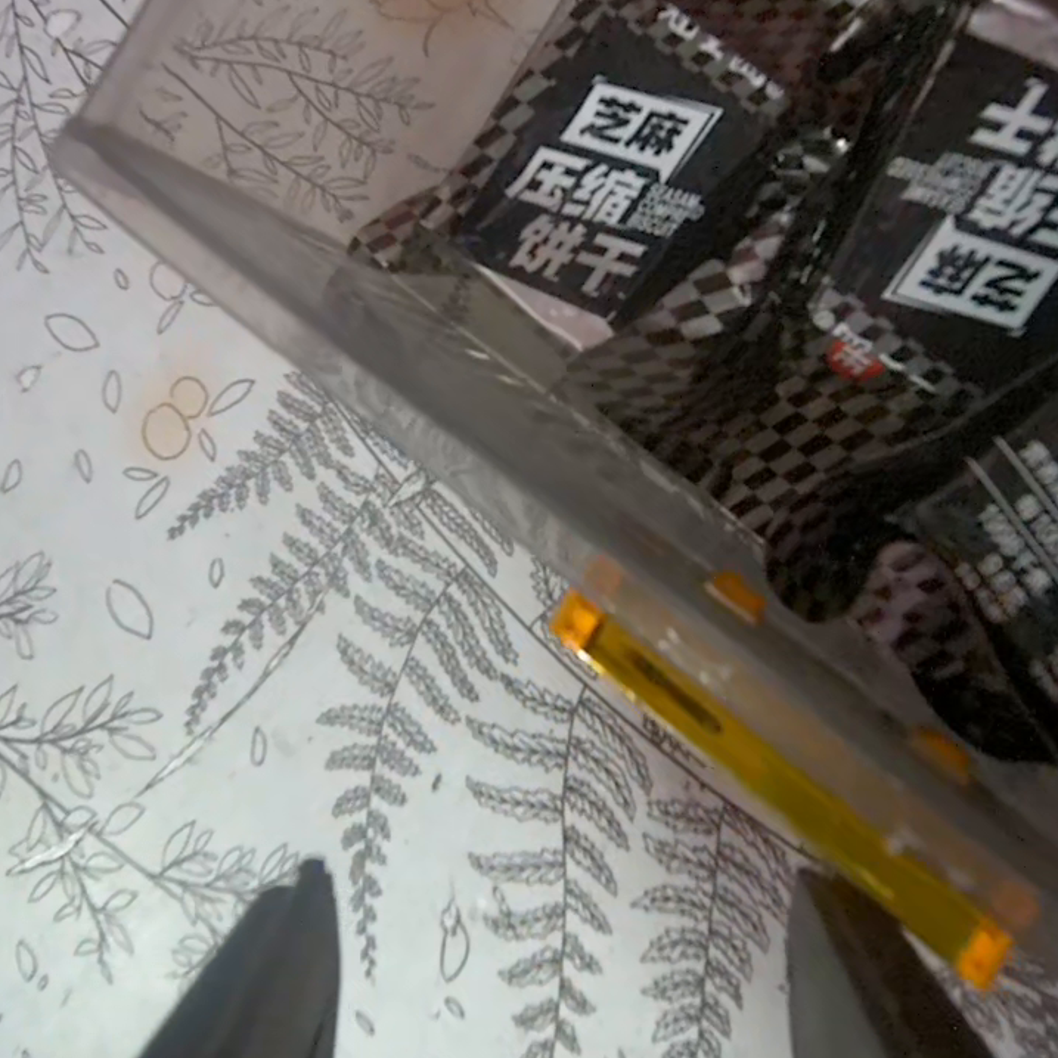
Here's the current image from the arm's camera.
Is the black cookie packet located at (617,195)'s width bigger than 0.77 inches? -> Yes.
